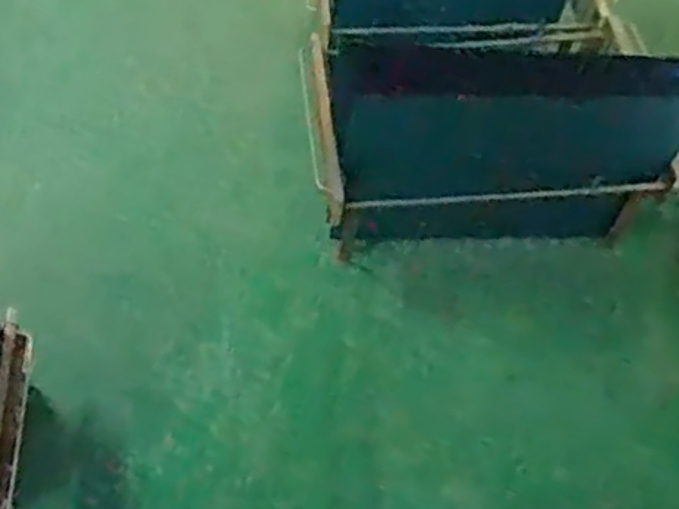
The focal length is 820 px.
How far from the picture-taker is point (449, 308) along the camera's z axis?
176.6 centimetres

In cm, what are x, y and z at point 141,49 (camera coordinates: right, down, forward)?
(-57.4, -58.8, 229.8)

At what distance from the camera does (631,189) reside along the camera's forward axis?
1.793m

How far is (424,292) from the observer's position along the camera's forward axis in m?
1.778

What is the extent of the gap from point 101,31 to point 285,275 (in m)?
1.094

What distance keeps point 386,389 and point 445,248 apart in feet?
1.107

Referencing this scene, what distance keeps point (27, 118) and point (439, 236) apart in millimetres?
1111

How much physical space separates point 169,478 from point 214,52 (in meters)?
1.266

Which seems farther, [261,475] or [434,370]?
[434,370]

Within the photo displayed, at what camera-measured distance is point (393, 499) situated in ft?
5.100

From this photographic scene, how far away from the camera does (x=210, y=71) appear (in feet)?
7.231

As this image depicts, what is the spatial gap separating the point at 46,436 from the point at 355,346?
0.640 metres

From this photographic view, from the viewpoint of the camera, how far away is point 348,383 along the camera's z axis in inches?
65.86

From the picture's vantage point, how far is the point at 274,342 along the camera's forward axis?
1.680 metres

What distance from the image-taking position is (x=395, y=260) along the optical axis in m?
1.798

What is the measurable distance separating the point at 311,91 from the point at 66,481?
89.9 cm

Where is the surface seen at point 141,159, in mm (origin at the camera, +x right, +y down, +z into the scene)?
(-500, -238, 2000)

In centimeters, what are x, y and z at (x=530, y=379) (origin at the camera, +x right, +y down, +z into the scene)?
(34.9, 24.2, 169.5)

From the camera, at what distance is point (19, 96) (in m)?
2.139

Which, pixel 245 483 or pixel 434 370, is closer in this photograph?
pixel 245 483
